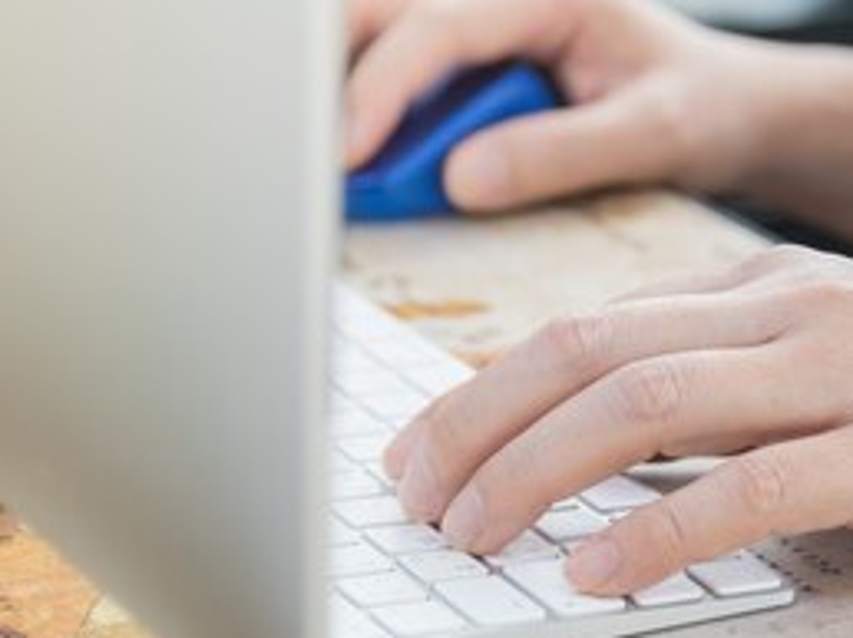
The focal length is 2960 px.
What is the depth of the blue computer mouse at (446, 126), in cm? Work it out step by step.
Endpoints: (361, 223), (531, 61)
Actual span ≈ 9.3 cm
Apparent span = √((531 − 361)² + (223 − 61)²) = 235 px
Distance from the camera = focal length × actual span ÷ apparent span = 2960 × 9.3 ÷ 235 = 117.1 cm
